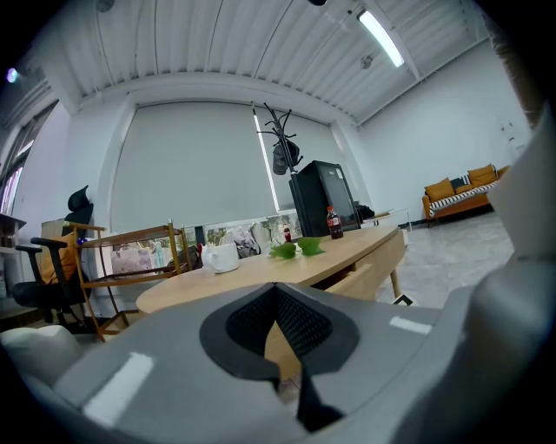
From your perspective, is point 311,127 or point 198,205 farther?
point 311,127

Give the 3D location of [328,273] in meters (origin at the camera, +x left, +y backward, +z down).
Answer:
(-0.104, -0.244, 0.107)

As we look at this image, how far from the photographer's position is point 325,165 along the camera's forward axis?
1081 millimetres

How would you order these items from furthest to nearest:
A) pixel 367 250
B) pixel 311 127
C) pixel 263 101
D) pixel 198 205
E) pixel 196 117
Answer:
pixel 311 127 → pixel 263 101 → pixel 196 117 → pixel 198 205 → pixel 367 250

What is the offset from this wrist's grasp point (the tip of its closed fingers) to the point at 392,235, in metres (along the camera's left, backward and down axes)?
(-0.430, -0.296, 0.003)

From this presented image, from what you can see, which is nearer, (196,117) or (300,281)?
(300,281)

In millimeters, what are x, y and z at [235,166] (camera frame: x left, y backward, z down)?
(470, -1394, -625)

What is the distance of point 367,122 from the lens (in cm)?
254.7

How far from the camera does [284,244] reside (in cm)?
41.0

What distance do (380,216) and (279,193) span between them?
135.7 cm

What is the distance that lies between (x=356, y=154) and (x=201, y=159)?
2.77 metres

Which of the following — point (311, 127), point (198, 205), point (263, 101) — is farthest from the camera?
point (311, 127)

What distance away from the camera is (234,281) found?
28.7cm

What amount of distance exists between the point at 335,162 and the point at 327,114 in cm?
118.2

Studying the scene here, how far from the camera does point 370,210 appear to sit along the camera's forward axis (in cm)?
200.9

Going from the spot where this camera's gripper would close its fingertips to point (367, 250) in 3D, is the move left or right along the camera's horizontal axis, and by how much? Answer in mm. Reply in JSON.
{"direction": "right", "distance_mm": 235}

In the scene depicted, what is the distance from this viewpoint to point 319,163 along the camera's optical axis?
1.04 meters

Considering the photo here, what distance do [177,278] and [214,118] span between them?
193.0cm

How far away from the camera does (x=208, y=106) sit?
4.562 ft

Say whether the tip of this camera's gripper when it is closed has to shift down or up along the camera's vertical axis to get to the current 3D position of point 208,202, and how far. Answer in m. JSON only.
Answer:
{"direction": "up", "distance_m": 0.234}

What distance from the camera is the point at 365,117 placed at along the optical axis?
7.963ft

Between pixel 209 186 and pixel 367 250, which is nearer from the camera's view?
pixel 367 250

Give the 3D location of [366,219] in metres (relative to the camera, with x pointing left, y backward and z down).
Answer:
(-1.303, -1.714, -0.014)

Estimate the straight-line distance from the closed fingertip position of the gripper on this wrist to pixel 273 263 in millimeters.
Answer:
308

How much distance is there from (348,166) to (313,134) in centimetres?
96.5

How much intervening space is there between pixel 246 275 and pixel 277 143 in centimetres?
121.3

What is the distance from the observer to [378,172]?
2657 mm
